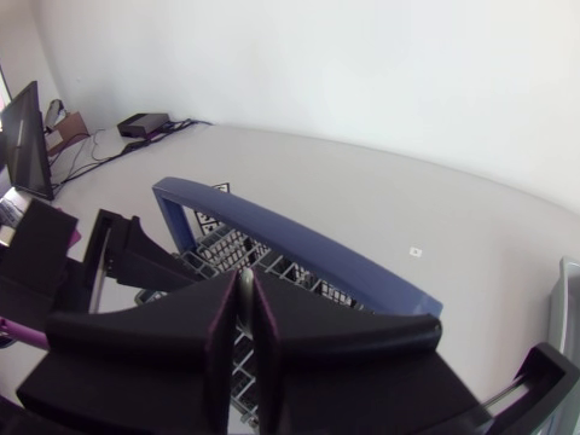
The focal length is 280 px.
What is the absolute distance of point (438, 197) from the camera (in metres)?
0.46

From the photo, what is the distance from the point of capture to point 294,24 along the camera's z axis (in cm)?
51.1

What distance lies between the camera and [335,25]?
1.550 feet

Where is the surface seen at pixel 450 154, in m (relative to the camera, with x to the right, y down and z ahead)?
(0.359, -0.132, 0.523)

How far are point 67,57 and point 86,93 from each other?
34.3 centimetres

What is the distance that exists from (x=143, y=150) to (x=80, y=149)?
0.50 m

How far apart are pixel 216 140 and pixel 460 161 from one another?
0.64 metres

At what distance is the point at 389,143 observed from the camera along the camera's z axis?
23.32 inches

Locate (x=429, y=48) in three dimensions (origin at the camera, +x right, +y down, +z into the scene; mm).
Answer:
(284, -313, 408)

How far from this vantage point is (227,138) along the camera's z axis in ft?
2.45

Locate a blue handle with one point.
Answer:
(294, 242)

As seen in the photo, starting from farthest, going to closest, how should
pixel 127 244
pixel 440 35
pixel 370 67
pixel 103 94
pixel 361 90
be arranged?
1. pixel 103 94
2. pixel 361 90
3. pixel 370 67
4. pixel 440 35
5. pixel 127 244

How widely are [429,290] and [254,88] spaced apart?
2.104 feet

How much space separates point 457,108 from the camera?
1.480ft

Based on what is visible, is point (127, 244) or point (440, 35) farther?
point (440, 35)

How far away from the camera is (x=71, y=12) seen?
822 millimetres

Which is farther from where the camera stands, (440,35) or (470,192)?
(470,192)

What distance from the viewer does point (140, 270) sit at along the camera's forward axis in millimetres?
165
